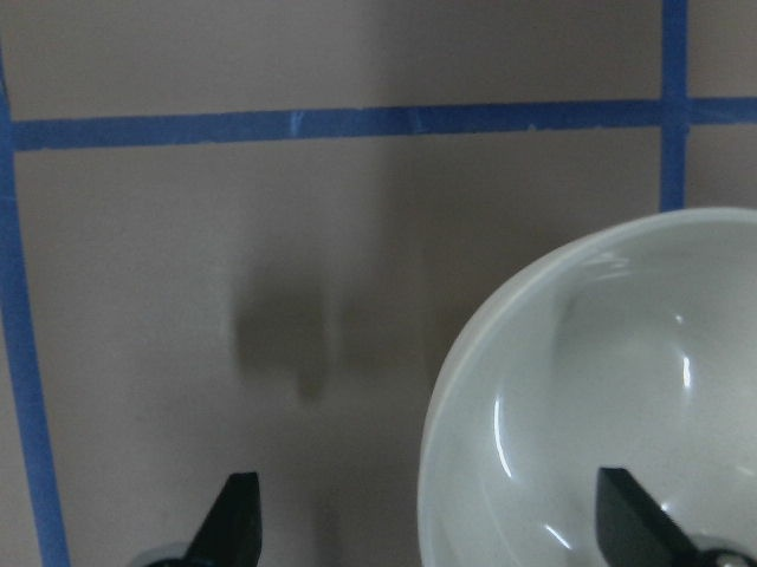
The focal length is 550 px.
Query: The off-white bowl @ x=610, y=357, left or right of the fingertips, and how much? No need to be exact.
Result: It comes to 7 cm right.
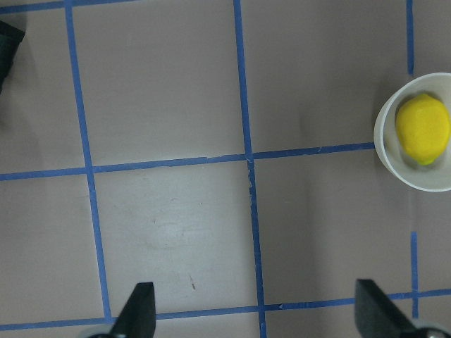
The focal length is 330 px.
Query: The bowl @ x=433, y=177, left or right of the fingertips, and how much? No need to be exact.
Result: It comes to 27 cm right.
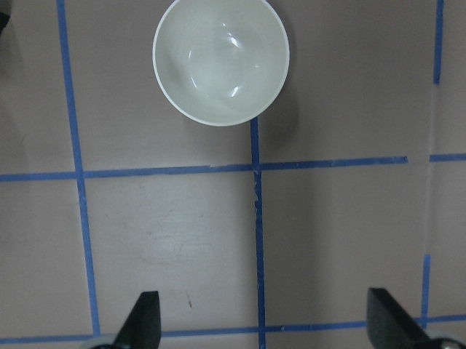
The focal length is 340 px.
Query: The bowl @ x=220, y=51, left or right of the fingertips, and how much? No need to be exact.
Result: It comes to 3 cm left.
